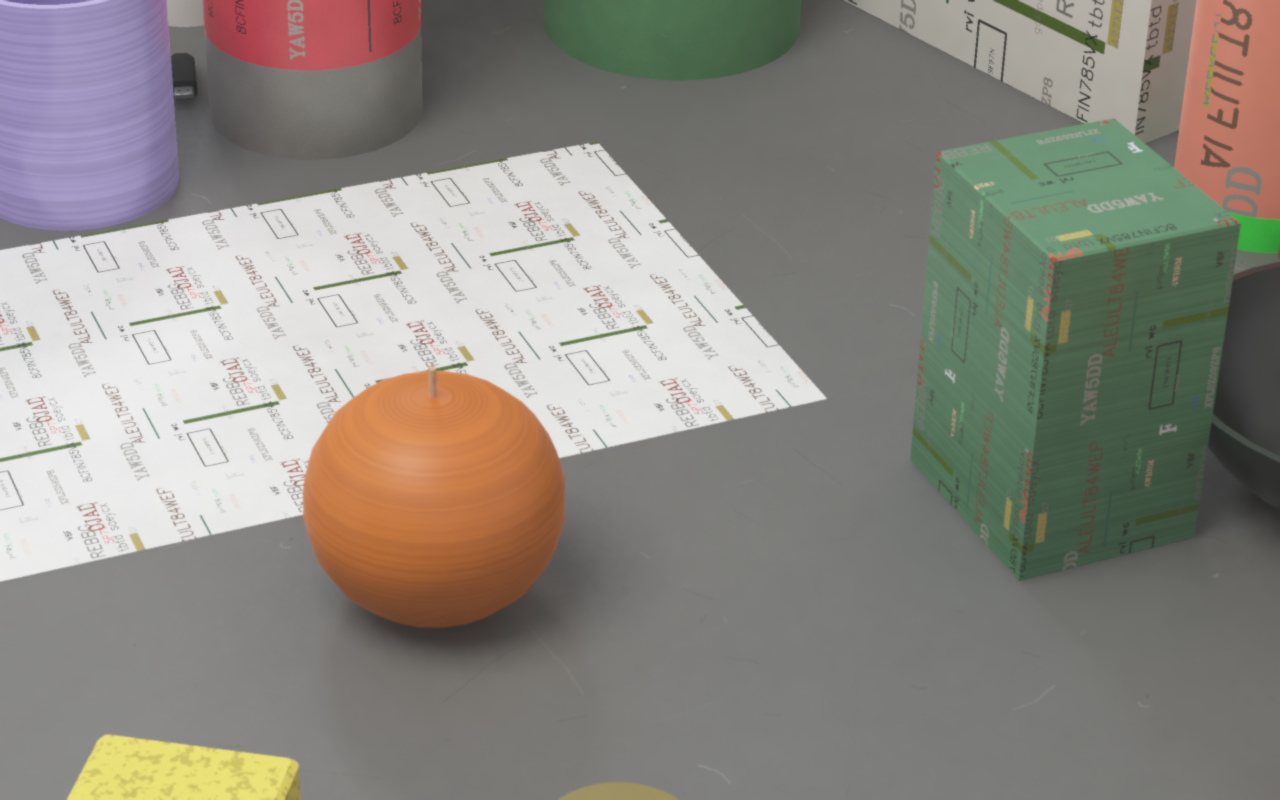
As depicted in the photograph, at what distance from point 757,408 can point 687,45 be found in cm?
26.0

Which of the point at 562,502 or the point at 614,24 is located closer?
the point at 562,502

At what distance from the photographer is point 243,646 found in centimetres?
92.0

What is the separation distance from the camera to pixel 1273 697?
910 mm

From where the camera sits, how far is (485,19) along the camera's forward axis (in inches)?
51.43

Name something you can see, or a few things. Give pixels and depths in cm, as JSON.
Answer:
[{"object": "plug", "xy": [183, 76], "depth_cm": 123.4}]

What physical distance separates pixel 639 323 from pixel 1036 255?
0.223 m

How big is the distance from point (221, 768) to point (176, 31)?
0.544 metres

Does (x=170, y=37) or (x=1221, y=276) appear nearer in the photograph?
(x=1221, y=276)

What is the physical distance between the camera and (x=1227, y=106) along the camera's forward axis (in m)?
1.120

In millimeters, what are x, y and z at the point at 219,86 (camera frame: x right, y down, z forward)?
(-170, -127, 1195)

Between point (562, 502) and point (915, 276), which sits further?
point (915, 276)

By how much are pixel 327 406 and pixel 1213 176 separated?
14.03 inches

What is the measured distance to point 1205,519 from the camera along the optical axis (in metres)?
0.990

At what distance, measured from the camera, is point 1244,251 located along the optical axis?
1145mm

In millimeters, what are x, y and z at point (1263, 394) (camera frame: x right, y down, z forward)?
(218, -2, 1035)

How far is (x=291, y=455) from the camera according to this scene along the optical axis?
1.011 meters

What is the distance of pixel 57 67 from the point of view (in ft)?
3.615
